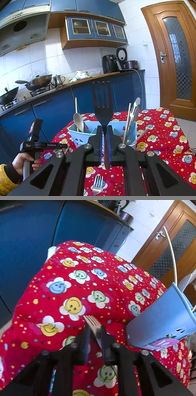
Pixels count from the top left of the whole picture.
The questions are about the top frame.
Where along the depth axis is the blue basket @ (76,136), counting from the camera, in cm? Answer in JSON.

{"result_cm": 24.0}

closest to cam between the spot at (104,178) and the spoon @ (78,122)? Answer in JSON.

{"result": "spot at (104,178)"}

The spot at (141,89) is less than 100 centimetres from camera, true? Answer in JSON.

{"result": false}

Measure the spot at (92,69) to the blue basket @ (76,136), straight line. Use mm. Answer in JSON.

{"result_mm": 1326}

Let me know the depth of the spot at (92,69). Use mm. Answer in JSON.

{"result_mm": 1440}

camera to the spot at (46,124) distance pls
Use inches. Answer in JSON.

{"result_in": 26.6}

